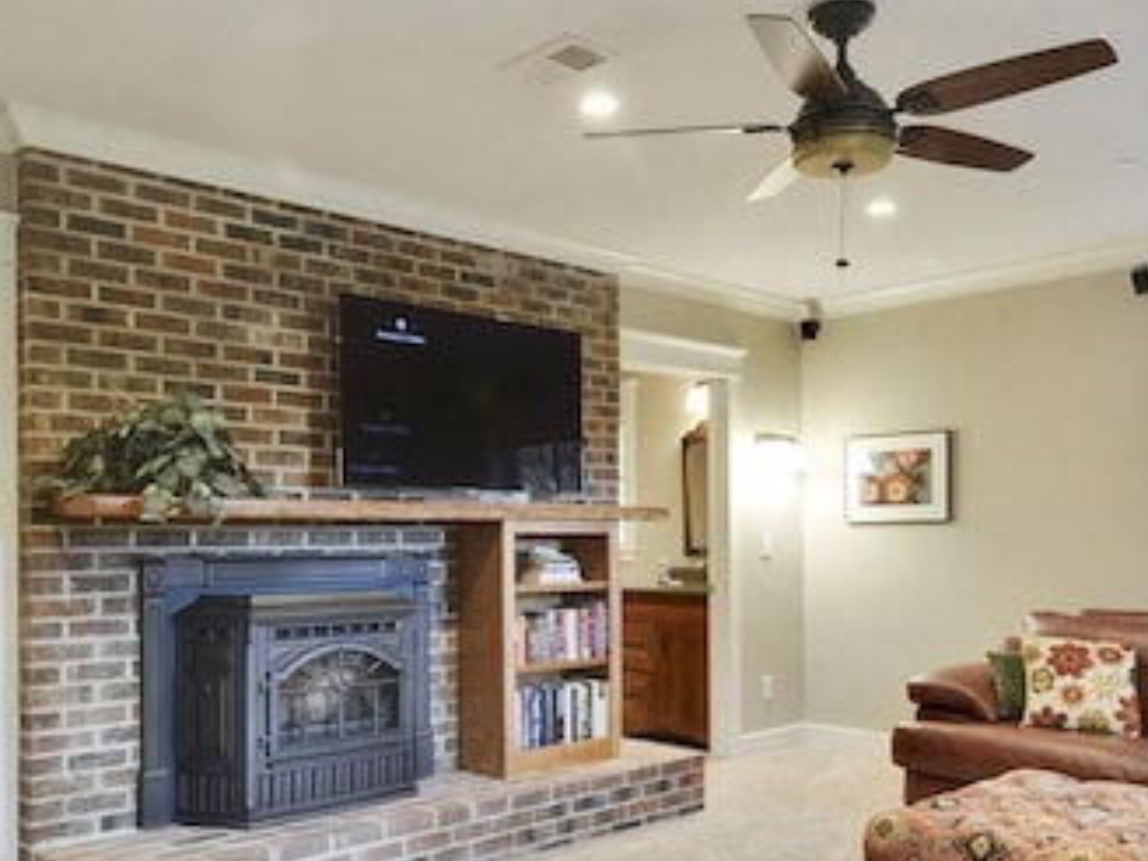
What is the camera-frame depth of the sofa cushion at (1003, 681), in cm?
451.6
